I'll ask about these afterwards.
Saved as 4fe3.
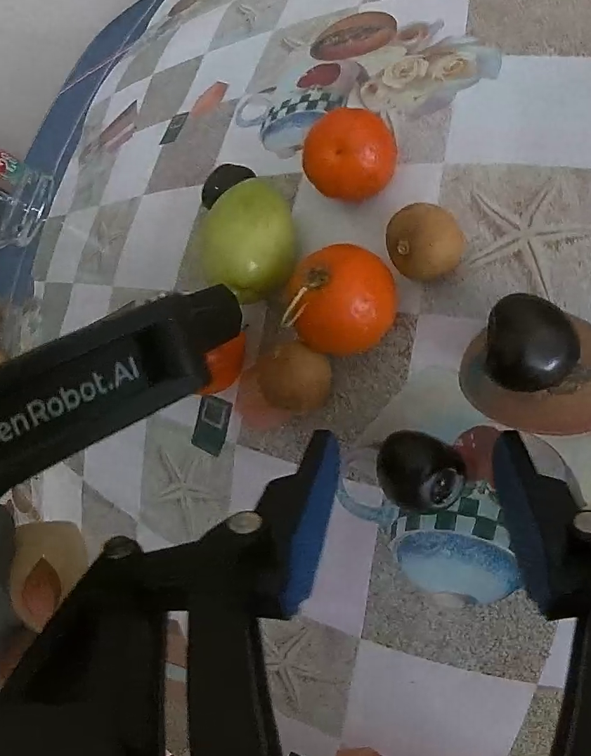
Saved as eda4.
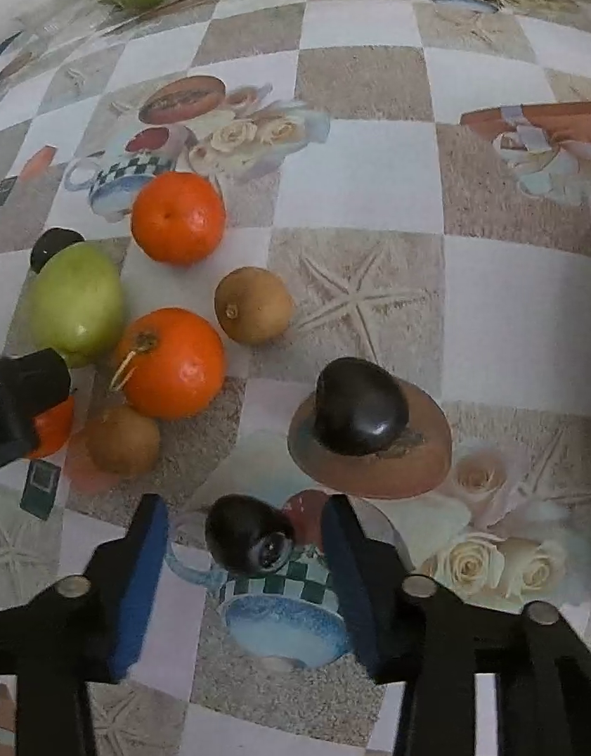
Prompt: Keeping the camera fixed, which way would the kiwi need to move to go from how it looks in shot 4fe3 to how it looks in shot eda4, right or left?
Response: left

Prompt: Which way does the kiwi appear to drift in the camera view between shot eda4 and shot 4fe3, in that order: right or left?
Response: right

